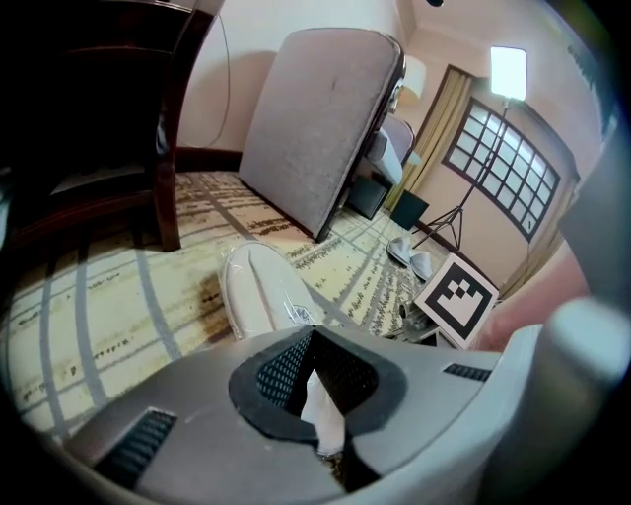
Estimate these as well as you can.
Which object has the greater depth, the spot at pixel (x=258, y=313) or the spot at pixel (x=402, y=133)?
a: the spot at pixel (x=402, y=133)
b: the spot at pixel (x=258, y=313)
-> a: the spot at pixel (x=402, y=133)
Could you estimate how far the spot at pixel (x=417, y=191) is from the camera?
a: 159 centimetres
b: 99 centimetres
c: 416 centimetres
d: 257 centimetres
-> a: 159 centimetres
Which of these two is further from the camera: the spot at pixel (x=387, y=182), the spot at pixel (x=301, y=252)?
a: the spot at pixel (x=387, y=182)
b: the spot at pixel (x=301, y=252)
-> a: the spot at pixel (x=387, y=182)
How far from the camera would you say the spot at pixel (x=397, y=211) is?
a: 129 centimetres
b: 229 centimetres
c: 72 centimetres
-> a: 129 centimetres
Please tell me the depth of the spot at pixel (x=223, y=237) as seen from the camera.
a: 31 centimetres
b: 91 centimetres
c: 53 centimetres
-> a: 31 centimetres
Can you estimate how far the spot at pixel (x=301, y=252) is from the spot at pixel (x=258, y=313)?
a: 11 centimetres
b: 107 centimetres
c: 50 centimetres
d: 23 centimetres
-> d: 23 centimetres
